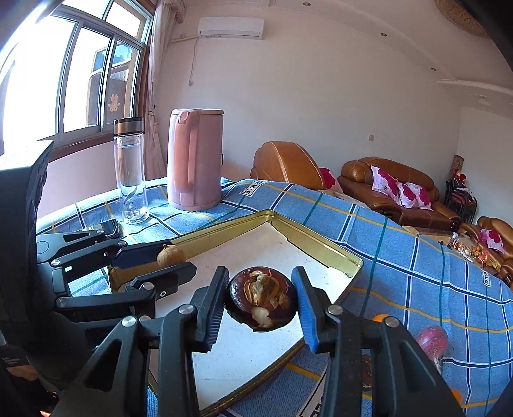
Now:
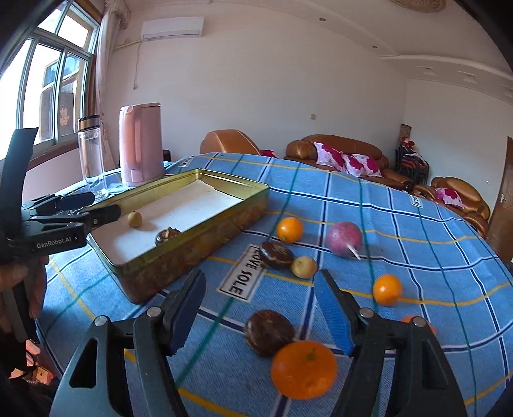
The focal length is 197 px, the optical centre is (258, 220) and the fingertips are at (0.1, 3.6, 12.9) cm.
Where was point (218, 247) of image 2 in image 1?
[298, 350]
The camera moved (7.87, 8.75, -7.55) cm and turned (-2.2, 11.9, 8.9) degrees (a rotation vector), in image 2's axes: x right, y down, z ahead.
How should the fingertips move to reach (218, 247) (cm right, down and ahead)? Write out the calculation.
In image 1: (298, 350)
Lens distortion: too large to triangulate
Depth ≈ 25.7 cm
Right of the camera ≈ -5.4 cm
Down from the camera ≈ 3.6 cm
From the fingertips = (right, down, depth) - fingertips = (-5.4, 3.6, 25.7) - (0.1, 3.6, 12.9) = (-5.5, 0.0, 12.8) cm
If I closed now, would that point be between the fingertips? no
